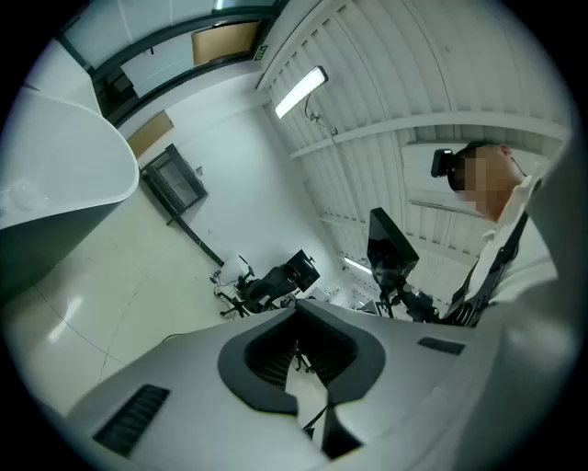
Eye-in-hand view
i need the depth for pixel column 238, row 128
215 cm
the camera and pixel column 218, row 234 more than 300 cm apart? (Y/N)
N
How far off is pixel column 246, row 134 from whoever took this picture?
226 cm
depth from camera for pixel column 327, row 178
271 cm
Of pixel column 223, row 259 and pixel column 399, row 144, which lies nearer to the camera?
Pixel column 399, row 144
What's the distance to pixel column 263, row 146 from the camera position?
249 cm
